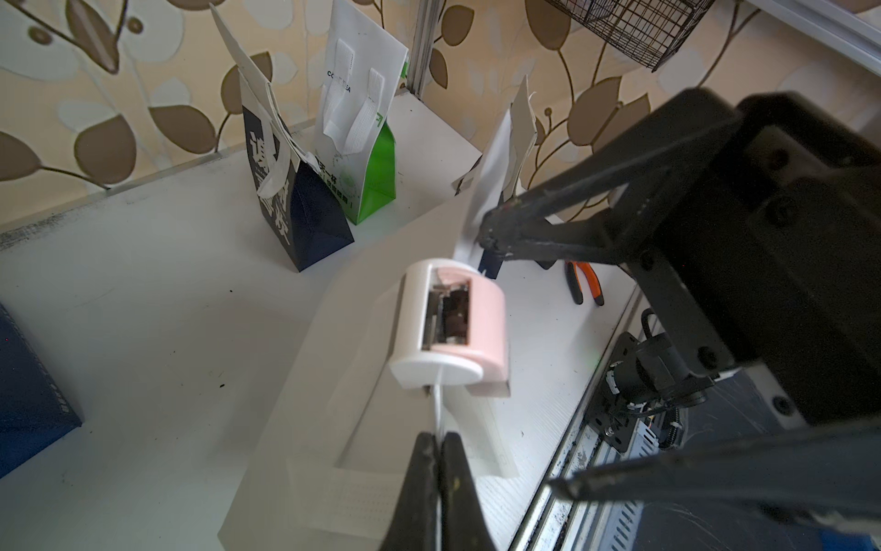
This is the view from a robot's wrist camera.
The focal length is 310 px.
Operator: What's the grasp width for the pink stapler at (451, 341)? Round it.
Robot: 4cm
